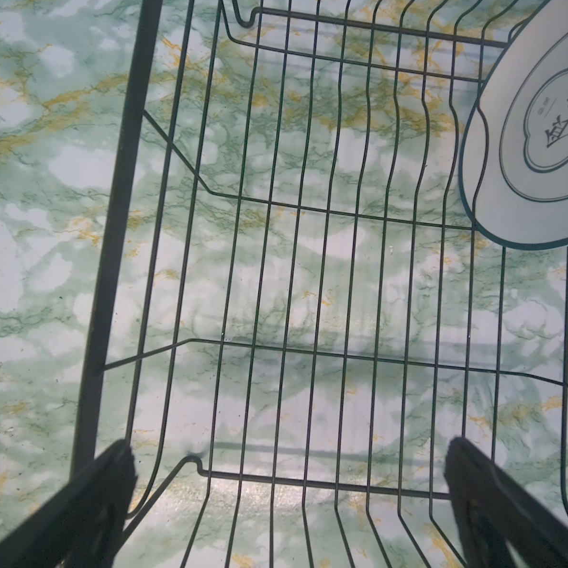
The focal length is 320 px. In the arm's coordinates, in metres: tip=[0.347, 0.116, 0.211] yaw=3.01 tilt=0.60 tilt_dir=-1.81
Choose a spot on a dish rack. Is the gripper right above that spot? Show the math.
Dish rack: at (121, 192)
Spot straight below the gripper: (267, 366)
Error right in the picture ≈ -0.071 m
Error up in the picture ≈ 0.092 m
Picture right, in the arm's axes = (cos(yaw), sin(yaw)) = (cos(3.01), sin(3.01)) = (-0.991, 0.131)
Picture up, in the arm's axes = (-sin(yaw), cos(yaw)) = (-0.131, -0.991)
Move = error right × picture right + error up × picture up = -0.071 × (-0.991, 0.131) + 0.092 × (-0.131, -0.991) = (0.058, -0.100) m
Target = tip + move = (0.347, 0.116) + (0.058, -0.100) = (0.405, 0.016) m
Distance to move = √(0.058² + (-0.100)²) = 0.116 m
Lined up (within 0.02 m)? 0.116 ≥ 0.02, so no
